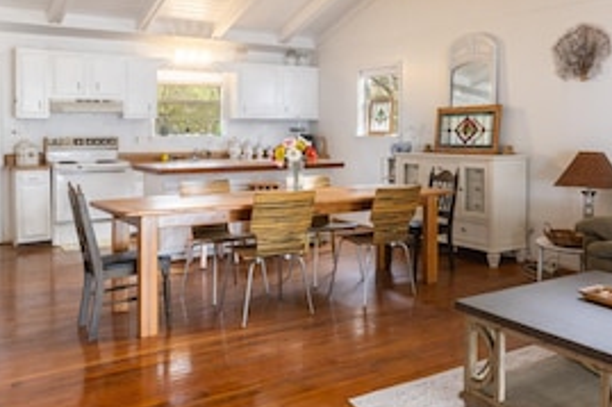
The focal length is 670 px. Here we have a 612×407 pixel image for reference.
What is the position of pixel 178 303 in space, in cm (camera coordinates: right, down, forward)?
(-86, 69, 516)

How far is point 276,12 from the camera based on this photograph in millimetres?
8224

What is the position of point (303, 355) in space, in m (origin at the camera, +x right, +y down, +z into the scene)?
(0.02, 0.83, 3.90)

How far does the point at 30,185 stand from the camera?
7.59 m

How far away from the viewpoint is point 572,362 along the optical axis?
3256 mm

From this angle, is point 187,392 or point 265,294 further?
point 265,294

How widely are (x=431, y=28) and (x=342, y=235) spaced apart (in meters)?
2.66

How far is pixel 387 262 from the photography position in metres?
5.90

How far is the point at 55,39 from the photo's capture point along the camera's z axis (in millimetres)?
8098

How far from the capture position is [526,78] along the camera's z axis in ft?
19.0

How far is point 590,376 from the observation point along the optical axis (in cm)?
308

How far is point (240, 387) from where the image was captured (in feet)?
11.5

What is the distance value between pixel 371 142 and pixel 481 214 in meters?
2.45

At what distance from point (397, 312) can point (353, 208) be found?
0.84 m

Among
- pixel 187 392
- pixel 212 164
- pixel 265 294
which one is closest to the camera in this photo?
pixel 187 392

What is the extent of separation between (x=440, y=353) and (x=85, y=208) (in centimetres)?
227

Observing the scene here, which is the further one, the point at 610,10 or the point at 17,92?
the point at 17,92

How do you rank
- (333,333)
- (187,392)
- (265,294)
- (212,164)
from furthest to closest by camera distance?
1. (212,164)
2. (265,294)
3. (333,333)
4. (187,392)

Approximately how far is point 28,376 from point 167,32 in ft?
17.5

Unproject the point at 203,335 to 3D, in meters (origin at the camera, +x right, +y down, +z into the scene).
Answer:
(-0.57, 0.78, 4.37)

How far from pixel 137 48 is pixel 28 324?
14.6ft

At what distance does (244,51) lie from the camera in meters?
8.92

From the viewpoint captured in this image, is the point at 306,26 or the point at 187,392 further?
the point at 306,26
